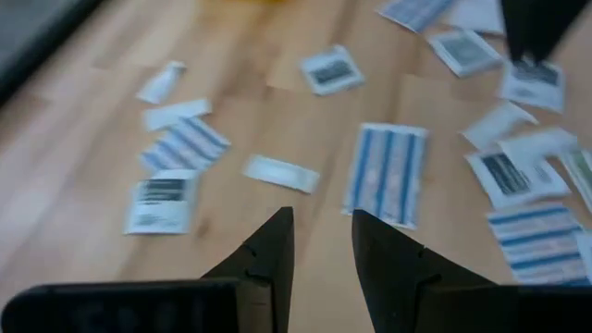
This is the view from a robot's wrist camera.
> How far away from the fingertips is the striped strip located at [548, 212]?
Approx. 7.9 in.
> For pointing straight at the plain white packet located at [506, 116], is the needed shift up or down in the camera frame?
Up.
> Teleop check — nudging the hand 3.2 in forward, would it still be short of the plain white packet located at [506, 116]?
Yes.
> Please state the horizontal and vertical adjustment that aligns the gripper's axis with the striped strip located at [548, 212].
6.7 in right, 1.9 in down.
